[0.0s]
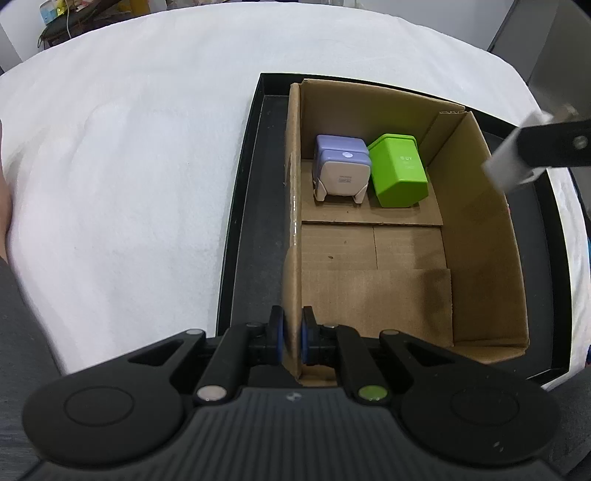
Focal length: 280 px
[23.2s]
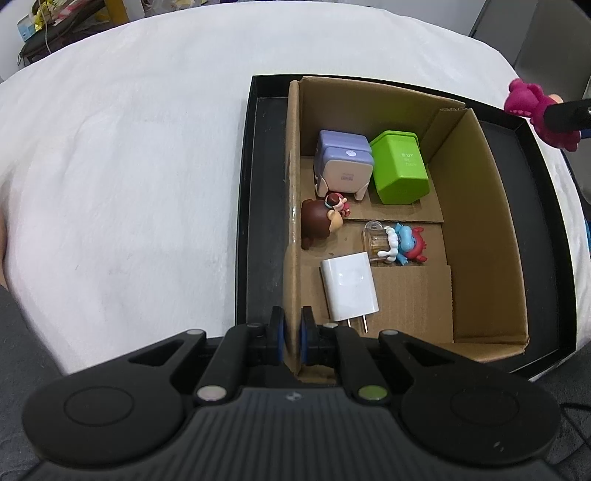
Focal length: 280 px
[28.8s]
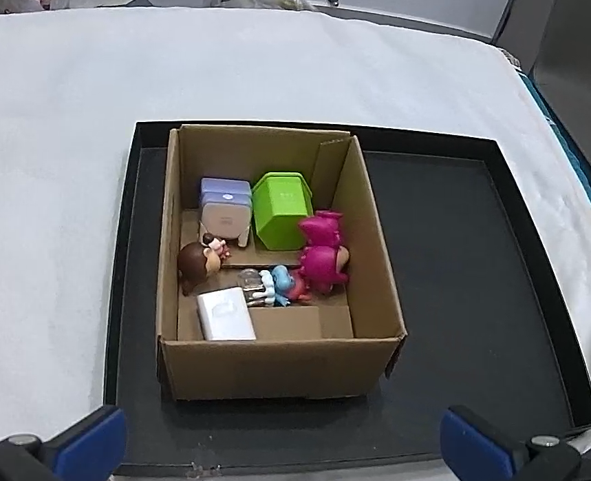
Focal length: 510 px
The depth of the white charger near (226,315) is 38.6 cm.
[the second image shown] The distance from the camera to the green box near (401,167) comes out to 20.9 cm.
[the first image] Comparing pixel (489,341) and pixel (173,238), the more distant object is pixel (173,238).
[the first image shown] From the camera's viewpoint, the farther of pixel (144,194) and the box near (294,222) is pixel (144,194).
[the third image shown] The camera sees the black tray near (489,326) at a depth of 46.8 cm.
